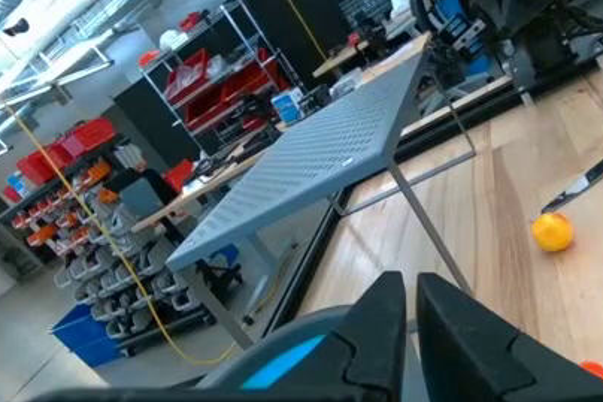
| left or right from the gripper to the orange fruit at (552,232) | Right |
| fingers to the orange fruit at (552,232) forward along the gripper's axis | 255 millimeters |
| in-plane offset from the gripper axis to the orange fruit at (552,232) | Right by 135 millimeters; down by 87 millimeters |
